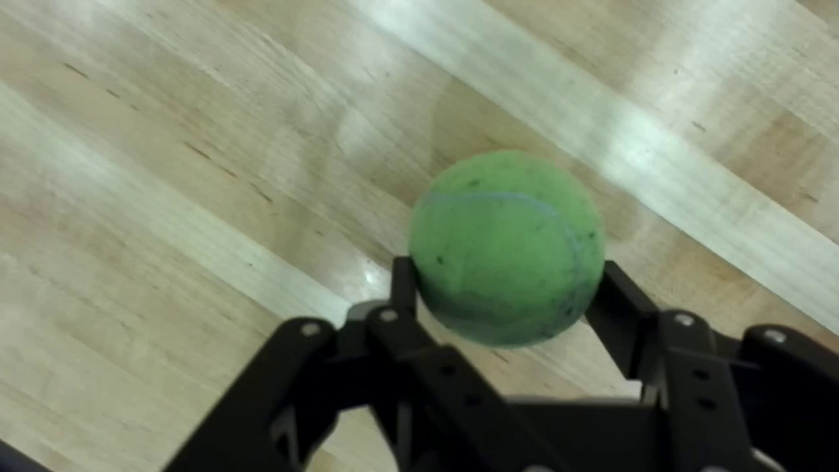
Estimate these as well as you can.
gripper opening for the green tennis ball: 57 millimeters.
viewer distance to the green tennis ball: 135 millimeters.
